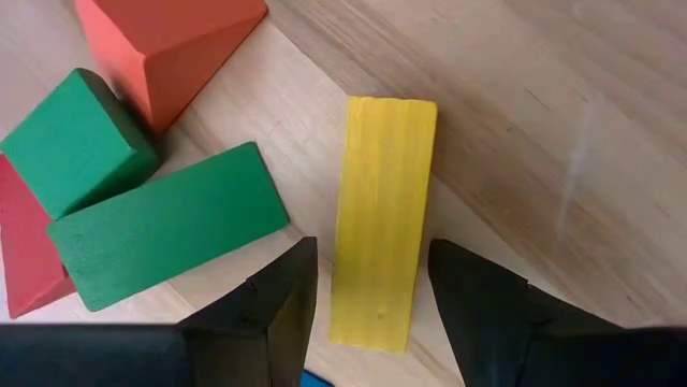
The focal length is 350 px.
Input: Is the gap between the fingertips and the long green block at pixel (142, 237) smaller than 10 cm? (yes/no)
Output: Yes
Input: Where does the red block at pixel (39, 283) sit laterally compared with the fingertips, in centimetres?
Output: Left 10.1 cm
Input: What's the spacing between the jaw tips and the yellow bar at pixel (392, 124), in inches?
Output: 1.7 in
